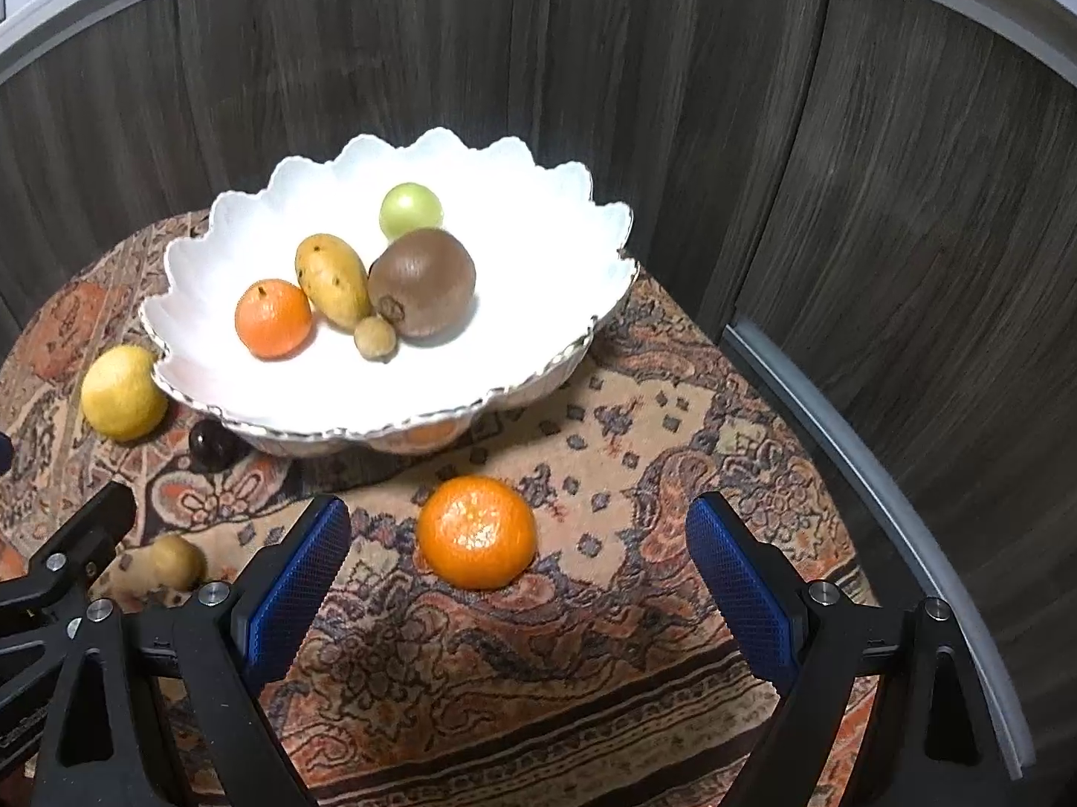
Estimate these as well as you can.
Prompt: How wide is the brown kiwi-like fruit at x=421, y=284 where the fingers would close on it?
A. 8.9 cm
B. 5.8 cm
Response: B. 5.8 cm

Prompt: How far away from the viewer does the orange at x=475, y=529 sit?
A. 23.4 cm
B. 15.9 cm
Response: B. 15.9 cm

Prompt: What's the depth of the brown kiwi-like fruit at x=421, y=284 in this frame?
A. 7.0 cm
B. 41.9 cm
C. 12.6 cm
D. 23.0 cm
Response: D. 23.0 cm

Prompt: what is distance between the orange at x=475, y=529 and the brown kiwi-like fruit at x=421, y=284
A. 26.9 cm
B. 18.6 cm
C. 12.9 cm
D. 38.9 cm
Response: C. 12.9 cm

